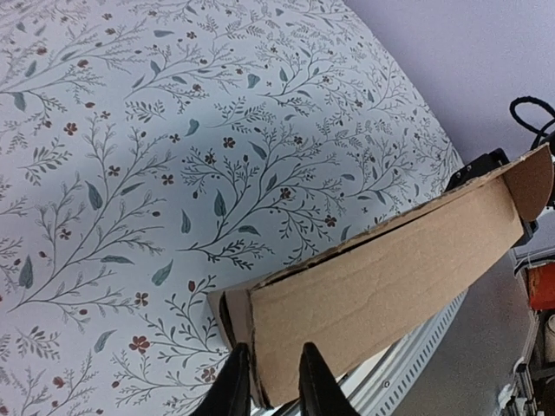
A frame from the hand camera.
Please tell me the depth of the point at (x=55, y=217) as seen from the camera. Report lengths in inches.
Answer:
9.8 inches
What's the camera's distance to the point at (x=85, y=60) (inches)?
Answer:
12.2 inches
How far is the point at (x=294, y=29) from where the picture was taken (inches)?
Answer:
20.0 inches
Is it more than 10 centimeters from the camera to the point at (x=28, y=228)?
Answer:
Yes
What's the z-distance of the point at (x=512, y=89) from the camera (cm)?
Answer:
50.0 centimeters
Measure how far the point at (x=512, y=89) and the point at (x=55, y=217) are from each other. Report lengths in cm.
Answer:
86.6 centimeters
